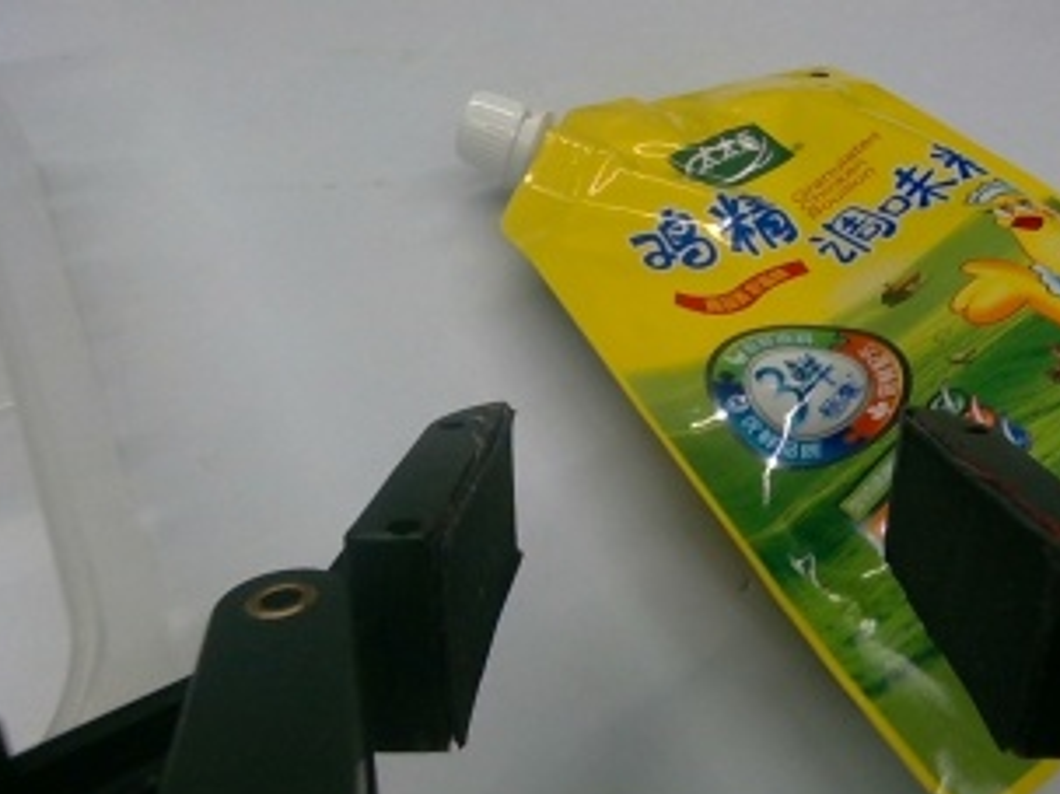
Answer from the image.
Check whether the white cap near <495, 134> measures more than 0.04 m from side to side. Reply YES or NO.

NO.

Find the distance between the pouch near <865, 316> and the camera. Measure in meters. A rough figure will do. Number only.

0.17

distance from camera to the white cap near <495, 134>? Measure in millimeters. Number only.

200

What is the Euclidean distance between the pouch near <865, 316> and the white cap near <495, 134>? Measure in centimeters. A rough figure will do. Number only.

11

